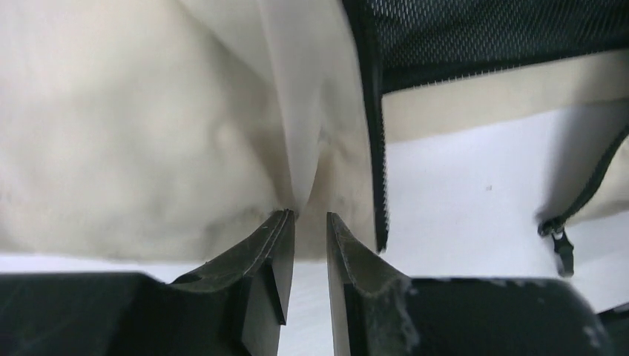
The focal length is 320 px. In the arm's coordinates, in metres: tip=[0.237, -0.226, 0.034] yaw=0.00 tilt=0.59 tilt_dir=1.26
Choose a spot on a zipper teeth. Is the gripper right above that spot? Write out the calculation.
Zipper teeth: at (385, 178)
Where the gripper would land: (302, 199)
Gap right in the picture ≈ 0.045 m
Gap up in the picture ≈ 0.010 m
Picture right, in the arm's axes = (cos(yaw), sin(yaw)) = (cos(0.00), sin(0.00)) = (1.000, 0.000)
Picture up, in the arm's axes = (-sin(yaw), cos(yaw)) = (0.000, 1.000)
Move = gap right × picture right + gap up × picture up = 0.045 × (1.000, 0.000) + 0.010 × (0.000, 1.000) = (0.045, 0.010) m
Target = tip + move = (0.237, -0.226) + (0.045, 0.010) = (0.282, -0.216) m
Distance to move = √(0.045² + 0.010²) = 0.046 m
Lined up (within 0.02 m)? 0.046 ≥ 0.02, so no
